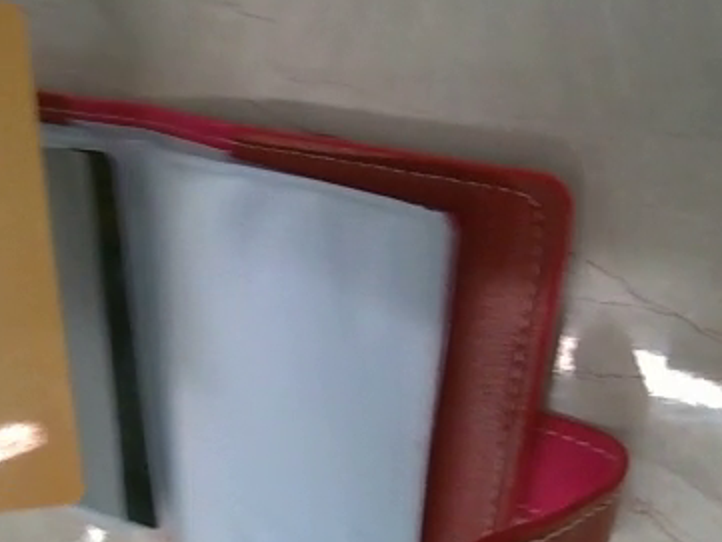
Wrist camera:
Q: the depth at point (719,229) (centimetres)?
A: approx. 11.4 centimetres
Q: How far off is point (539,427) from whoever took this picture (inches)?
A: approx. 5.3 inches
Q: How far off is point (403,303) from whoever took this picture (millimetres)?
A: approx. 131 millimetres
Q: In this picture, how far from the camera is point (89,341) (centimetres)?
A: approx. 16.2 centimetres
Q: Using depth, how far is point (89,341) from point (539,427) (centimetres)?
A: approx. 9.3 centimetres
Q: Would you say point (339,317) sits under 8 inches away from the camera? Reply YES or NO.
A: YES
